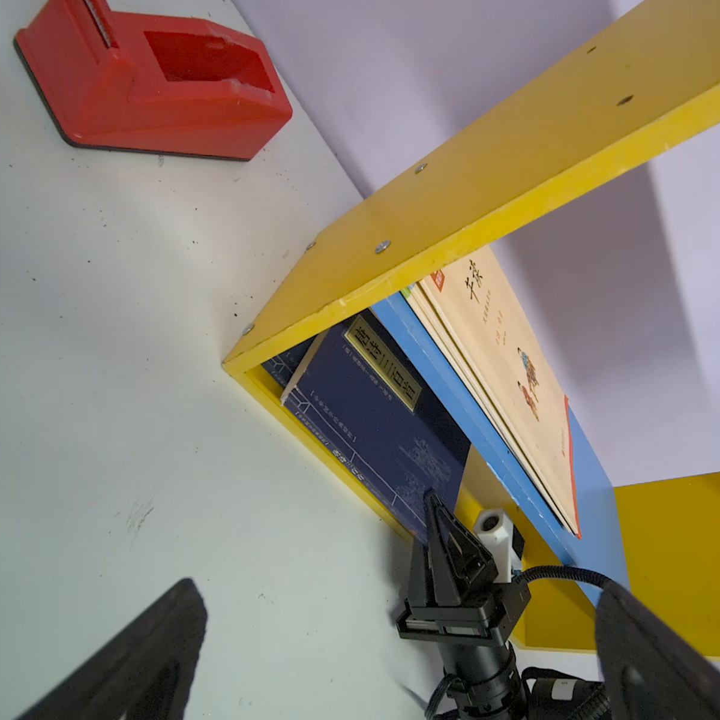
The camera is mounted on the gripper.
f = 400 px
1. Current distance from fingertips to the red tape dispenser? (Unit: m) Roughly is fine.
Approx. 0.29 m
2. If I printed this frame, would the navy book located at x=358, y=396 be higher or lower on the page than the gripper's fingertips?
Higher
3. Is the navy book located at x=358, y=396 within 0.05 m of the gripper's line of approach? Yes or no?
No
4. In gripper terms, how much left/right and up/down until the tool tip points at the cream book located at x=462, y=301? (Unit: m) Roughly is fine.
Right: 0.04 m, up: 0.00 m
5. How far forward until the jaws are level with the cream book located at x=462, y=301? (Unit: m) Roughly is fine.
Approx. 0.21 m
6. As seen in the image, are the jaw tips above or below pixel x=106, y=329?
Below
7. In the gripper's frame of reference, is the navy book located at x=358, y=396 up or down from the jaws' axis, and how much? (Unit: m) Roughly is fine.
Down: 0.08 m
